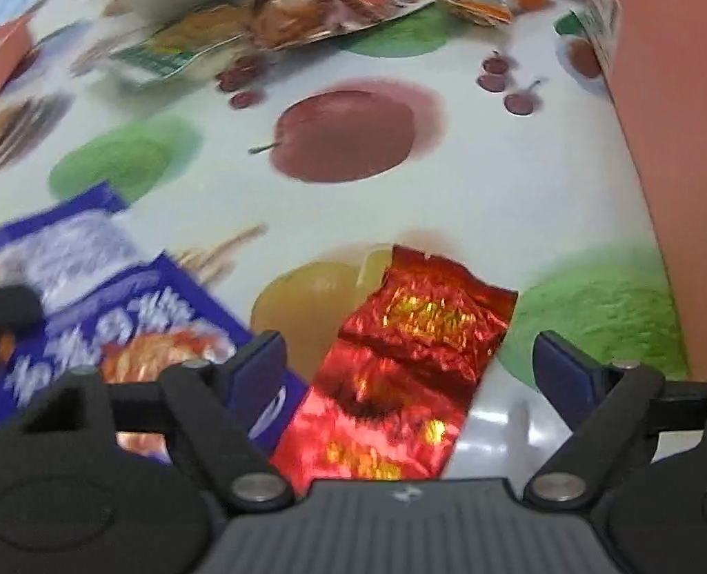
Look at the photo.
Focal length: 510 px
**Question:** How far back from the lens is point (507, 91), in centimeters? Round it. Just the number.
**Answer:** 29

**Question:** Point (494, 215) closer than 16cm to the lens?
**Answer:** Nope.

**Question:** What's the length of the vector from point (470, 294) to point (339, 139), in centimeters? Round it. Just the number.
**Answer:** 13

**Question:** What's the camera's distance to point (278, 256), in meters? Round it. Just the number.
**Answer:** 0.23

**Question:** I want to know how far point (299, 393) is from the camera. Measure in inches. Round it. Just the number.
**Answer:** 7

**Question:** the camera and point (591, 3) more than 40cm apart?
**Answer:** Nope.

